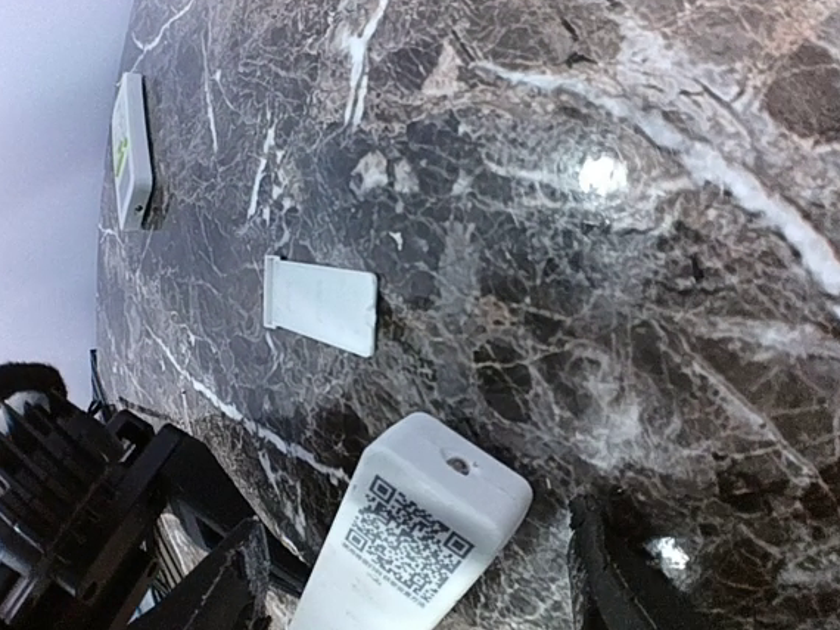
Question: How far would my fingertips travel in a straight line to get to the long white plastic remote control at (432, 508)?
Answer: ~1 centimeter.

